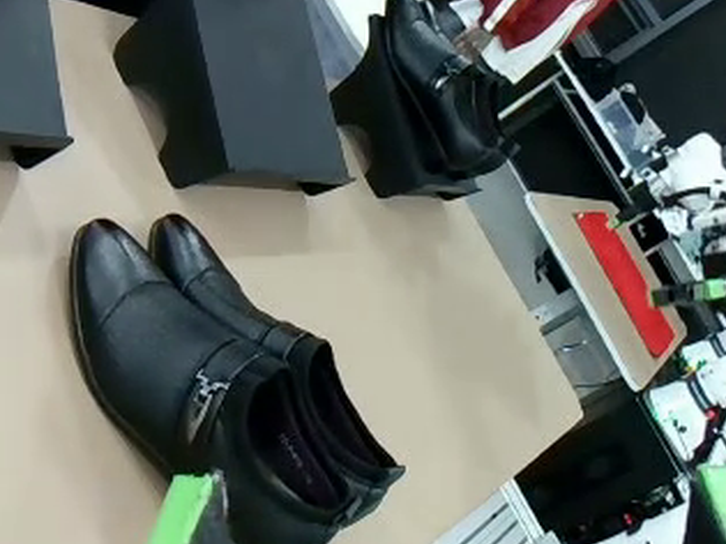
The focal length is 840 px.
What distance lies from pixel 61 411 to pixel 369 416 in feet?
1.145

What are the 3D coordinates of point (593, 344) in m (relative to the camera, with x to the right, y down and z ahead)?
(0.595, 0.190, 2.108)

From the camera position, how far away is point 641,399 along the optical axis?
1.955 metres

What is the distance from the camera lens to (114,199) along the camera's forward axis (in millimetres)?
652

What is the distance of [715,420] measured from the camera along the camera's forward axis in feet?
6.687

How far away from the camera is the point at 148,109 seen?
75.3 cm

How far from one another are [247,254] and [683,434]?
1596mm

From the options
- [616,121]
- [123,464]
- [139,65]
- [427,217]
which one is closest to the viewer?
[123,464]

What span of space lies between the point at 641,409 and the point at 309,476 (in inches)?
63.27

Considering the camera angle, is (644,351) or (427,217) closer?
(427,217)

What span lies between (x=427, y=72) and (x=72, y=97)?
0.510m

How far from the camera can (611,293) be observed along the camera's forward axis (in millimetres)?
2187

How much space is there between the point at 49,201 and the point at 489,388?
622 mm

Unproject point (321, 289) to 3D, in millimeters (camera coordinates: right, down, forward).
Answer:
(-42, 17, 839)

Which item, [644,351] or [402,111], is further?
[644,351]

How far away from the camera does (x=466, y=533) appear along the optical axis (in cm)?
105.2

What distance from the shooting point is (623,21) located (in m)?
4.533

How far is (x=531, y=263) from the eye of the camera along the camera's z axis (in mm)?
2293

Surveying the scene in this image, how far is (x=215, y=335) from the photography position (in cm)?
54.0

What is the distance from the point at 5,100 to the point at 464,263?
780 mm

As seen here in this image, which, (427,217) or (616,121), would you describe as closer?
(427,217)

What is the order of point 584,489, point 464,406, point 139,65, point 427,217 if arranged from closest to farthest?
point 139,65 < point 464,406 < point 427,217 < point 584,489

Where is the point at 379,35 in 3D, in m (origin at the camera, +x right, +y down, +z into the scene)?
(0.017, -0.308, 1.064)
